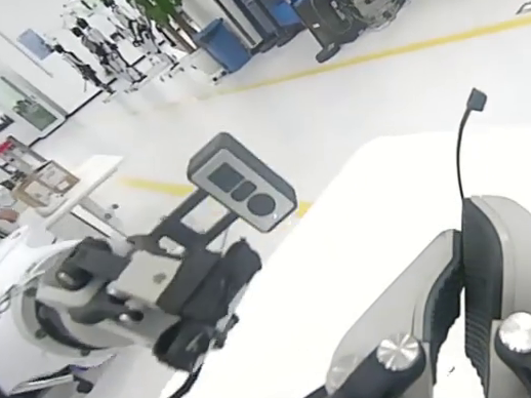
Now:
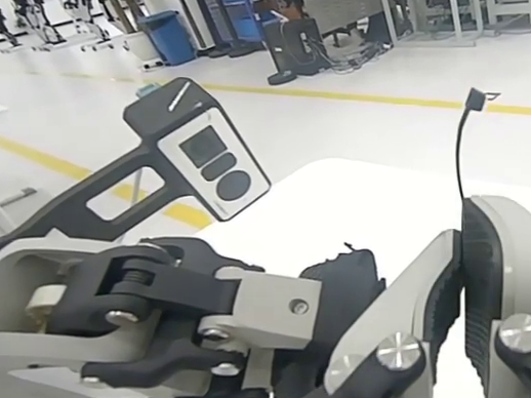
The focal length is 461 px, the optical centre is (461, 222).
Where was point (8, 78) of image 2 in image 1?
[118, 124]
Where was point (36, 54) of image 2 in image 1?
[129, 96]
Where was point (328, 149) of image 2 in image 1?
[386, 110]
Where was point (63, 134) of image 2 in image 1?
[173, 162]
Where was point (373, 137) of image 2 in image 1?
[424, 87]
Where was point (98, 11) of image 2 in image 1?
[161, 40]
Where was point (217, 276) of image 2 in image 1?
moved
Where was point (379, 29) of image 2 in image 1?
out of view
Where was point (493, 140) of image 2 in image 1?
out of view
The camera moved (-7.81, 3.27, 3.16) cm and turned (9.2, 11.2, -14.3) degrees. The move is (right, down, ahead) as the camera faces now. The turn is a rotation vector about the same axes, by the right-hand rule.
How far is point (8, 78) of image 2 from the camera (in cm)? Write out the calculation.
In image 1: (118, 124)
Lens distortion: small
Without the rotation = (118, 124) rotated by (-9.2, -11.2, 14.3) degrees = (5, 84)
Shift in y = 84 − 78 = 6 px, too small to triangulate
Depth ≈ 494.6 cm
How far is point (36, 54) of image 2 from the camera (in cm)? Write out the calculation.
In image 1: (129, 96)
Lens distortion: small
Without the rotation = (129, 96) rotated by (-9.2, -11.2, 14.3) degrees = (32, 59)
Shift in y = 59 − 54 = 5 px, too small to triangulate
Depth ≈ 566.2 cm
